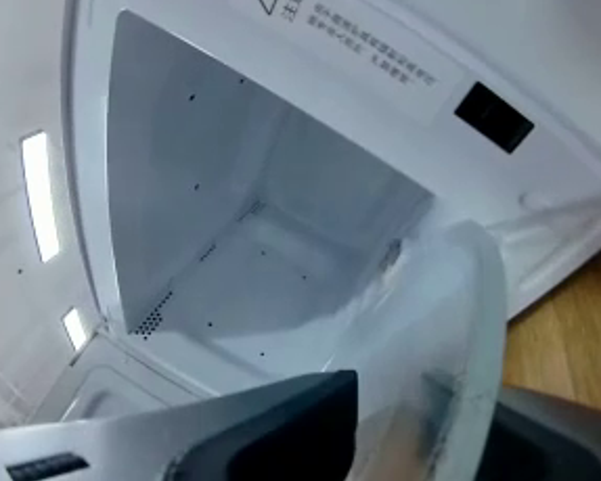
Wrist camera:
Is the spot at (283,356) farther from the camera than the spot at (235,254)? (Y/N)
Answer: N.
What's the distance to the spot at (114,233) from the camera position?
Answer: ~0.198 metres.
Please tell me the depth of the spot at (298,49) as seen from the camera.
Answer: ~0.087 metres.
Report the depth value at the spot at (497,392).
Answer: ~0.076 metres.
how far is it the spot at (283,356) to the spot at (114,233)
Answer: ~0.219 metres.
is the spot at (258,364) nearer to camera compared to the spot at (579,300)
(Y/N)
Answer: N.
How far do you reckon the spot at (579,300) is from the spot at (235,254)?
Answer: ~0.366 metres.
